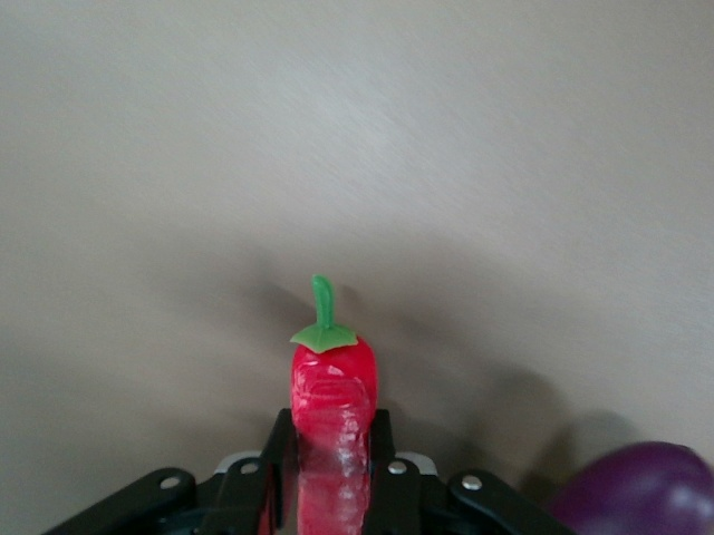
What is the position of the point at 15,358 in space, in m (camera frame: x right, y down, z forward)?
(-0.142, 0.035, 0.176)

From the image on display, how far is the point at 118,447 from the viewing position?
0.180m

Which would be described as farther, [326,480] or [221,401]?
[221,401]

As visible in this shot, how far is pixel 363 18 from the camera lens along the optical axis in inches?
6.00

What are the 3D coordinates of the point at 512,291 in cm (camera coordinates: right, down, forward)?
(5.8, 0.7, 16.4)

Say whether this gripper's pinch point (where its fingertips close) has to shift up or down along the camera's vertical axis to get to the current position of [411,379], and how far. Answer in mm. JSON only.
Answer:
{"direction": "up", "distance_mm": 20}

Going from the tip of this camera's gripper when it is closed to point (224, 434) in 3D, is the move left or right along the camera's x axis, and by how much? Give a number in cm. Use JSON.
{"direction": "left", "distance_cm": 4.6}

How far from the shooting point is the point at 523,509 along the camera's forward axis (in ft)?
0.322

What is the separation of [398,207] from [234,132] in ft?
0.219

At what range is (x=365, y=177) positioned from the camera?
0.525ft

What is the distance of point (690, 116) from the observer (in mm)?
153

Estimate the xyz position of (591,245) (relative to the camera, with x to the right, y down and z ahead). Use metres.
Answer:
(0.086, -0.010, 0.161)

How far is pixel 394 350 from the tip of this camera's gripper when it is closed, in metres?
0.040

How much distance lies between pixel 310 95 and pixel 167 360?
0.118 metres

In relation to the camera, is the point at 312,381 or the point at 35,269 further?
the point at 35,269

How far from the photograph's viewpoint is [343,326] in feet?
0.525

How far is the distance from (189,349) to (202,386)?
1.6 cm

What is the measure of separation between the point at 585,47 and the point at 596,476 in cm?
14.9

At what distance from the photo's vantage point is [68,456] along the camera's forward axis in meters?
0.181

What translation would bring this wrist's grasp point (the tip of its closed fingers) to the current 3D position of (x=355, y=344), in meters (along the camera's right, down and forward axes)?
(0.009, -0.037, -0.011)

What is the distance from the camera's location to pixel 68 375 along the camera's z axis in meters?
0.176

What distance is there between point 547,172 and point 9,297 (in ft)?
0.705

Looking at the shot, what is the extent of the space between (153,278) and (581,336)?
0.168 meters

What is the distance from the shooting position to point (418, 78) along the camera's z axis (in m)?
0.154
